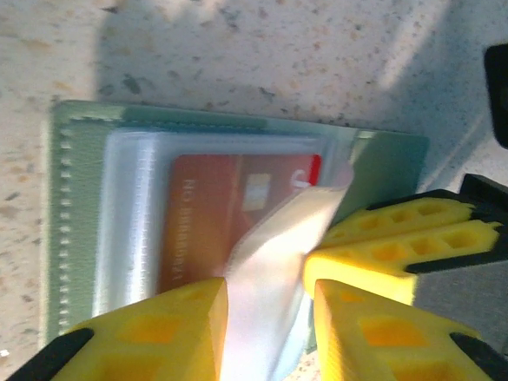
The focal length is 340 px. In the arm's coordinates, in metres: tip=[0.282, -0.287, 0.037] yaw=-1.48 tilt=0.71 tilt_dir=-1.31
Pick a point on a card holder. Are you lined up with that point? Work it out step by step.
Card holder: at (70, 225)
Spot straight below the gripper: (238, 270)
Offset right in the image ≈ -0.039 m
Offset up in the image ≈ 0.026 m
Image right, in the arm's axes = (cos(yaw), sin(yaw)) = (cos(-1.48), sin(-1.48)) = (0.091, -0.996)
Image up, in the arm's axes = (-sin(yaw), cos(yaw)) = (0.996, 0.091)
Move = offset right × image right + offset up × image up = -0.039 × (0.091, -0.996) + 0.026 × (0.996, 0.091) = (0.022, 0.041) m
Goal = tip + move = (0.282, -0.287) + (0.022, 0.041) = (0.304, -0.246) m
Distance to move = √(0.022² + 0.041²) = 0.047 m
Lined up (within 0.02 m)? 0.047 ≥ 0.02, so no
